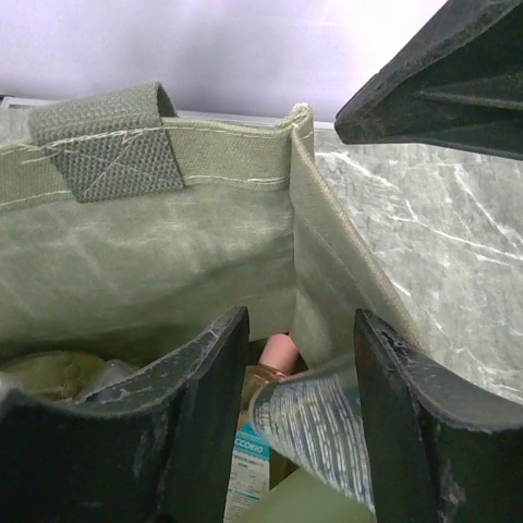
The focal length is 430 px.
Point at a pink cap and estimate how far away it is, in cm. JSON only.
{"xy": [280, 353], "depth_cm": 35.8}
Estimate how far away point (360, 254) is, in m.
0.127
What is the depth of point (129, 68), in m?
0.495
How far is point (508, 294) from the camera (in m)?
0.427
